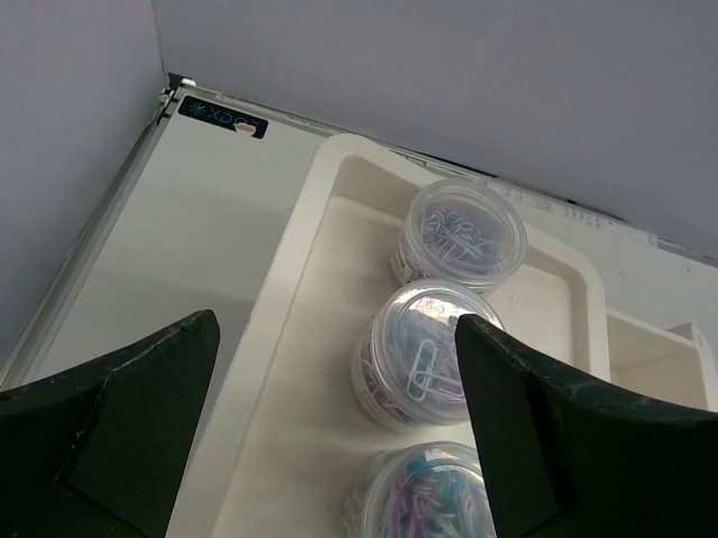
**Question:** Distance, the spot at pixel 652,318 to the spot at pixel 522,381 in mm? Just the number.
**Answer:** 643

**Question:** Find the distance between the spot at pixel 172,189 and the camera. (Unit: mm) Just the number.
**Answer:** 506

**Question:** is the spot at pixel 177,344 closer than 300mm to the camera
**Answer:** Yep

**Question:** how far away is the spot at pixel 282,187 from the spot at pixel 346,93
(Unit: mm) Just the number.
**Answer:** 158

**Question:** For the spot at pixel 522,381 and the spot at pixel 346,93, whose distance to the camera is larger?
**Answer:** spot at pixel 346,93

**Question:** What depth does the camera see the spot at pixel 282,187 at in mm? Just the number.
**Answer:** 545

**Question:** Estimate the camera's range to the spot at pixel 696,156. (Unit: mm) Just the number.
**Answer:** 569

